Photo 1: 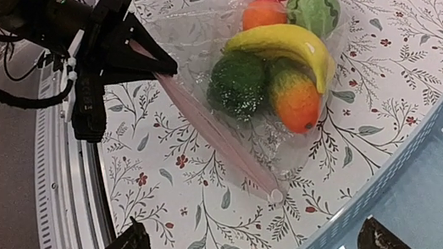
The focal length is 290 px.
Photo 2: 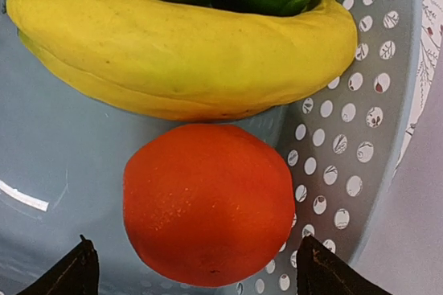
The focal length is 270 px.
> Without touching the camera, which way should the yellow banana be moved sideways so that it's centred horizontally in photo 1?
left
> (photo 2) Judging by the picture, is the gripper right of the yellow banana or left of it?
right
